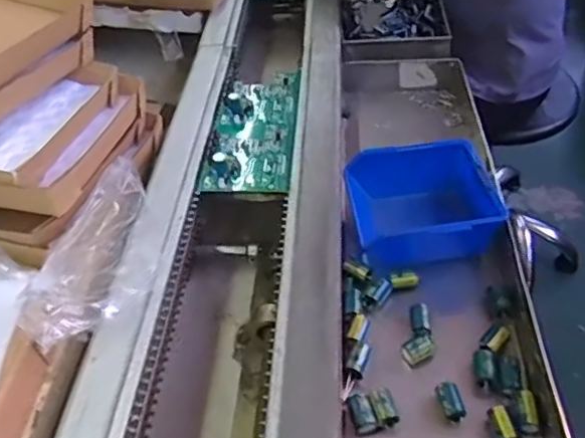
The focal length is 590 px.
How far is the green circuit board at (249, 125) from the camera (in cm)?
69.0
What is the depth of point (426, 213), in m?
0.553
